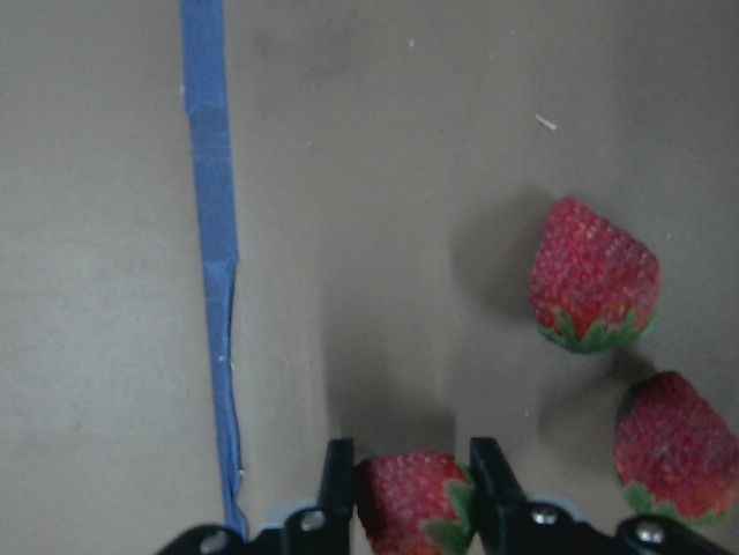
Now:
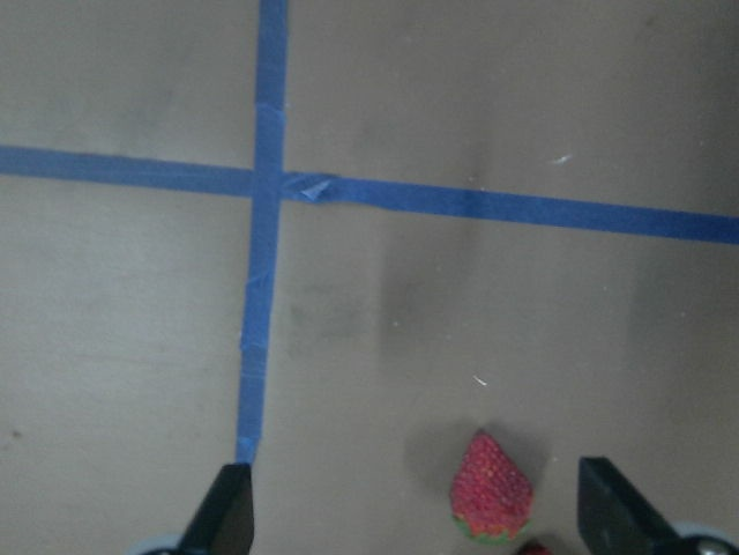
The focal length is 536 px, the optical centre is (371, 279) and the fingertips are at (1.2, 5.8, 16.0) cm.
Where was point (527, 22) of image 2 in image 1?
out of view
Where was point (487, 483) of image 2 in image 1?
[589, 247]
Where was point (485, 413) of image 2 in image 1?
[560, 176]
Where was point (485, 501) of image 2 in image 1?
[591, 270]
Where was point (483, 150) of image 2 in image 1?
out of view
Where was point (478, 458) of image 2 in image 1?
[565, 224]
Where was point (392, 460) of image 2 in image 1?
[436, 270]
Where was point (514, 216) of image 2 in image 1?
out of view
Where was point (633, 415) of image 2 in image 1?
out of view
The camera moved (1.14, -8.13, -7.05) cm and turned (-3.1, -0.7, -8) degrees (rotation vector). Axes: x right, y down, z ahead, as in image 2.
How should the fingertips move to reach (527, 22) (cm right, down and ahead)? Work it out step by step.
In image 1: out of view, so can't triangulate
Depth ~ 17.7 cm
Right of the camera = (x - centre x) * depth / focal length = (527 - 371) * 17.7 / 536 = 5.2 cm
Down from the camera = (y - centre y) * depth / focal length = (22 - 279) * 17.7 / 536 = -8.5 cm
Offset = (right, down, depth) - fingertips = (5.2, -8.5, 17.7) - (1.2, 5.8, 16.0) = (4.0, -14.3, 1.7) cm
Is that point where the fingertips would close? no
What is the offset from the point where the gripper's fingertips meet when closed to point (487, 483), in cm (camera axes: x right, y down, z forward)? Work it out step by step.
In image 1: (589, 247)
Lens distortion: small
With the camera's turn undone = (589, 247) rotated by (3.1, 0.7, 8) degrees = (602, 249)
Parallax in y = 249 - 483 = -234 px
Pixels from centre = 249 - 279 = -30 px
Depth = (focal length * move down - pixels from centre * move ahead) / parallax = (536 * (-8.13) - (-30) * (-7.05)) / (-234) = (-4357.68 - 211.5) / (-234) = -4569.18 / (-234) = 19.5 cm
Right of the camera = (x - centre x) * depth / focal length = (487 - 371) * 19.5 / 536 = 4.2 cm
Down from the camera = (y - centre y) * depth / focal length = (483 - 279) * 19.5 / 536 = 7.4 cm
Offset = (right, down, depth) - fingertips = (4.2, 7.4, 19.5) - (1.2, 5.8, 16.0) = (3.0, 1.6, 3.5) cm
Is that point where the fingertips would close? no
